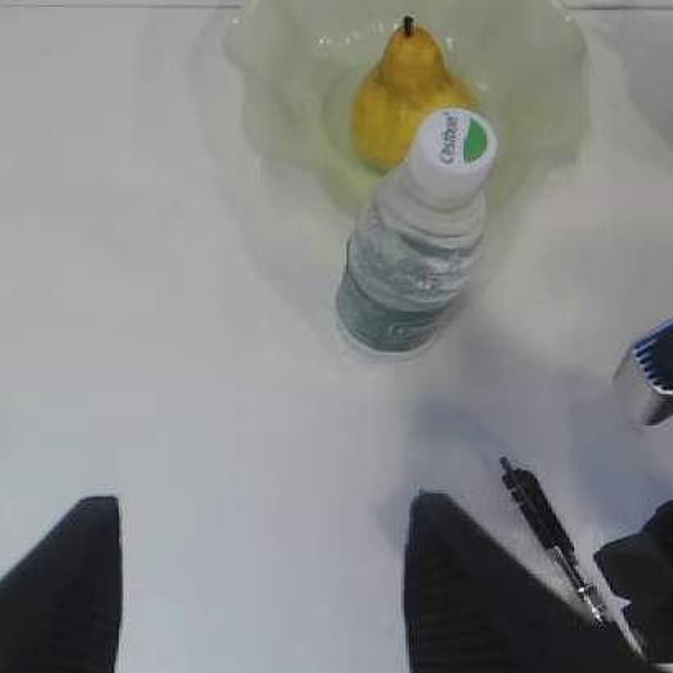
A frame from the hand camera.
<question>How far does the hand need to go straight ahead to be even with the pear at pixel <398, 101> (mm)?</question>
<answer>380 millimeters.</answer>
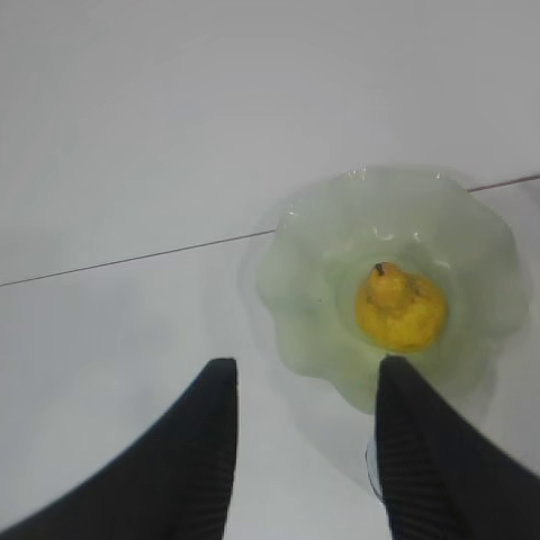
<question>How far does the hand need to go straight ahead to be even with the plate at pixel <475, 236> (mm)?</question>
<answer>356 millimeters.</answer>
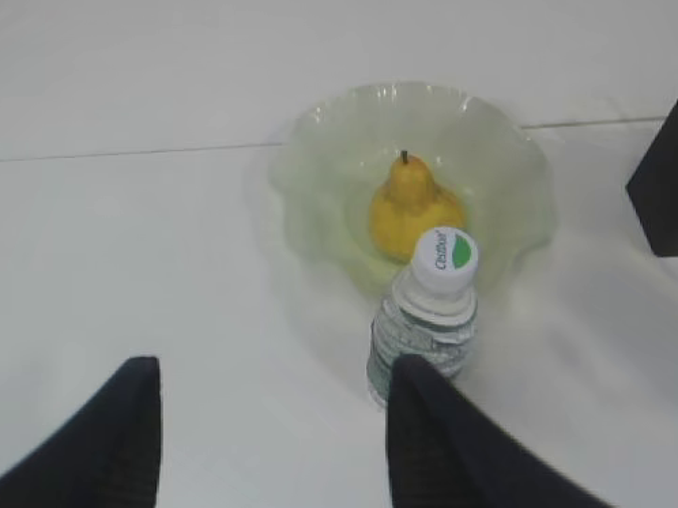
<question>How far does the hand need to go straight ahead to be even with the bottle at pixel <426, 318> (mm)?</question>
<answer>224 millimeters.</answer>
